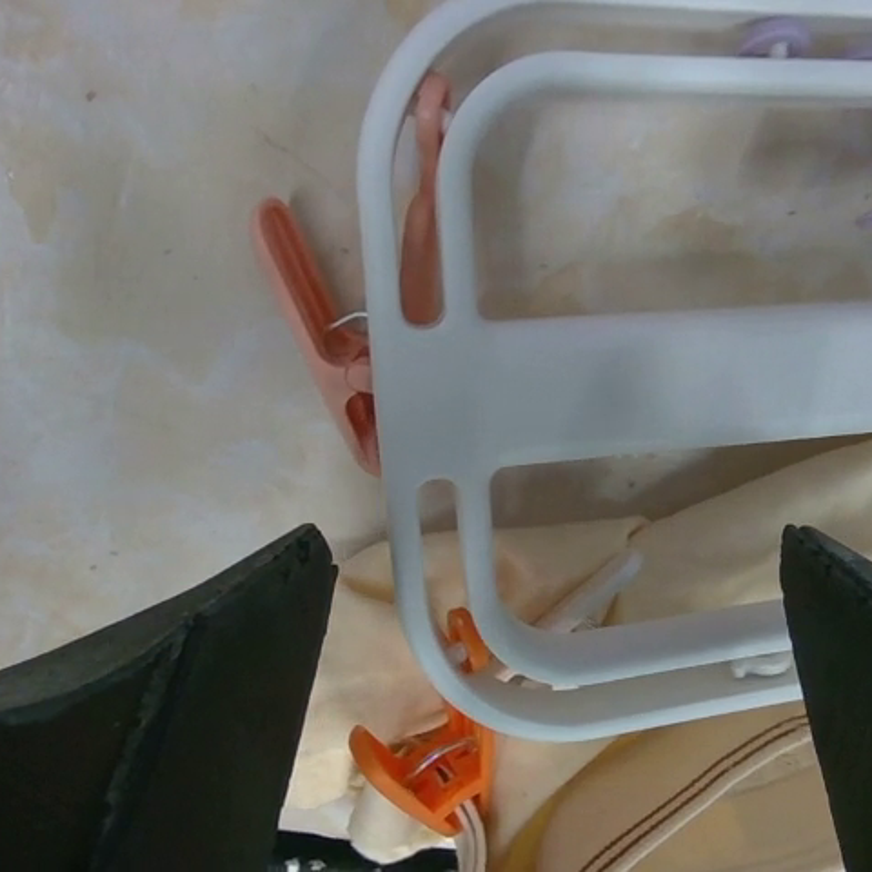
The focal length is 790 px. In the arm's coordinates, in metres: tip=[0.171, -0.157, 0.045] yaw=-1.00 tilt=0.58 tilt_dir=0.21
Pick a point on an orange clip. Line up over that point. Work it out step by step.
Orange clip: at (429, 772)
Going straight down, the gripper lands at: (517, 470)
Offset right in the picture ~ -0.025 m
Offset up in the picture ~ -0.059 m
Picture right, in the arm's axes = (cos(yaw), sin(yaw)) = (cos(-1.00), sin(-1.00)) = (0.540, -0.841)
Picture up, in the arm's axes = (-sin(yaw), cos(yaw)) = (0.841, 0.540)
Move = offset right * picture right + offset up * picture up = -0.025 * (0.540, -0.841) + (-0.059) * (0.841, 0.540) = (-0.063, -0.011) m
Goal = tip + move = (0.171, -0.157) + (-0.063, -0.011) = (0.108, -0.168) m
Length of the move = sqrt((-0.063)**2 + (-0.011)**2) = 0.064 m
Lined up before the move (within 0.02 m)? 0.064 >= 0.02, so no
